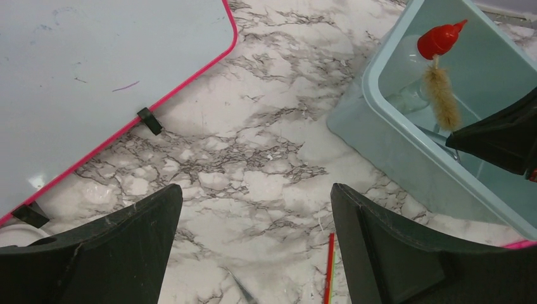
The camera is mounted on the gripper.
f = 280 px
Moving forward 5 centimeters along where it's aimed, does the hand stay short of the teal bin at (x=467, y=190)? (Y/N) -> Y
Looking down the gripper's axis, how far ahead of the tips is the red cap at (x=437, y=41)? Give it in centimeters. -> about 22.8 centimeters
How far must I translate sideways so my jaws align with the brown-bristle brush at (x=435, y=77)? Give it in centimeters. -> 19.5 centimeters to the right
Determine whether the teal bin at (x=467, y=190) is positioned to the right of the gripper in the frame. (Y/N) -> Y
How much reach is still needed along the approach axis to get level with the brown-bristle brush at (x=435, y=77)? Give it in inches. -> about 7.2 inches
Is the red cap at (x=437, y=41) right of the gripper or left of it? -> right
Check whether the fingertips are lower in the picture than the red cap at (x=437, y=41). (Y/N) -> Y
